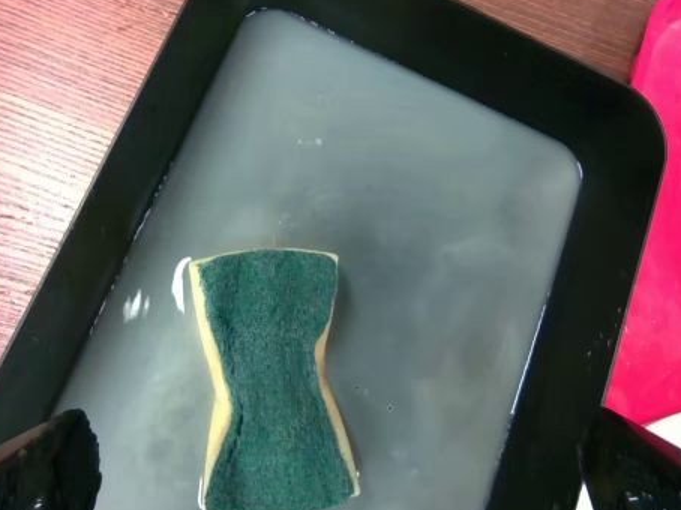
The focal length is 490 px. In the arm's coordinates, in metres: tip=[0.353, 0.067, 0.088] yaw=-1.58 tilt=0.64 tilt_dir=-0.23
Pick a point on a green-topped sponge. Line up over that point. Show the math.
Green-topped sponge: pixel (272, 384)
Going straight down, the gripper lands at: (302, 396)
Gap right in the image: about -0.010 m
Gap up in the image: about 0.004 m
Image right, in the arm's axes = (cos(yaw), sin(yaw)) = (cos(-1.58), sin(-1.58)) = (-0.009, -1.000)
Image up, in the arm's axes = (-sin(yaw), cos(yaw)) = (1.000, -0.009)
Move = gap right * image right + gap up * image up = -0.010 * (-0.009, -1.000) + 0.004 * (1.000, -0.009) = (0.004, 0.010) m
New position = tip + move = (0.353, 0.067) + (0.004, 0.010) = (0.357, 0.077) m
Distance to move = sqrt(0.004^2 + 0.010^2) = 0.011 m
Lined up to begin with (within 0.02 m)? 0.011 < 0.02, so yes
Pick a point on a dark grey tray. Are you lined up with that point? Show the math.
Dark grey tray: pixel (609, 263)
Going straight down, the gripper lands at: (302, 396)
Gap right in the image: about 0.121 m
Gap up in the image: about 0.050 m
Image right, in the arm's axes = (cos(yaw), sin(yaw)) = (cos(-1.58), sin(-1.58)) = (-0.009, -1.000)
Image up, in the arm's axes = (-sin(yaw), cos(yaw)) = (1.000, -0.009)
Move = gap right * image right + gap up * image up = 0.121 * (-0.009, -1.000) + 0.050 * (1.000, -0.009) = (0.049, -0.121) m
New position = tip + move = (0.353, 0.067) + (0.049, -0.121) = (0.402, -0.054) m
Distance to move = sqrt(0.049^2 + (-0.121)^2) = 0.131 m
Lined up (within 0.02 m)? 0.131 >= 0.02, so no
